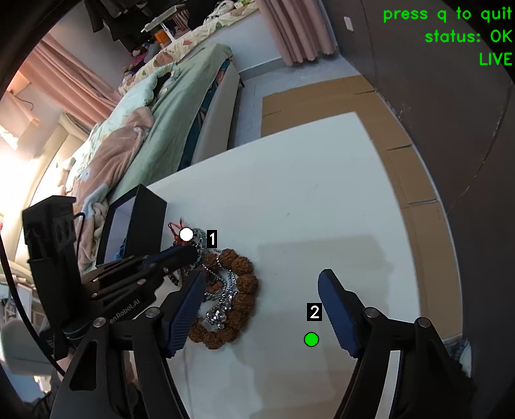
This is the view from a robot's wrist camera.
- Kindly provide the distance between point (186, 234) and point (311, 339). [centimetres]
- 17.8 centimetres
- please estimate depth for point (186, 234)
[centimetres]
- 22.7 centimetres
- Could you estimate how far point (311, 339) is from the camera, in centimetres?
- 13.4 centimetres
